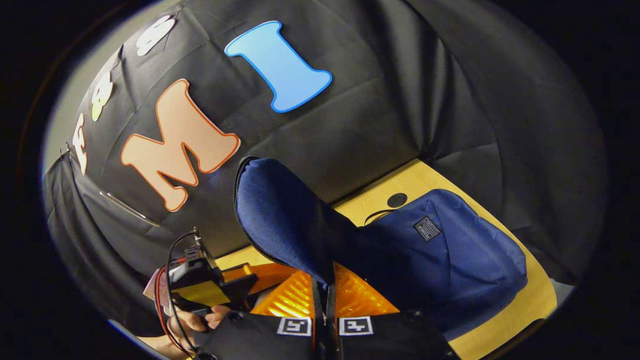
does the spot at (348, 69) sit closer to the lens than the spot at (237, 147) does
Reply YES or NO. YES
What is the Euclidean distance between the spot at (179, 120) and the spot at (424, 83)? 65.1 cm
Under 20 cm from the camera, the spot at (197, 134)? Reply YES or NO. NO
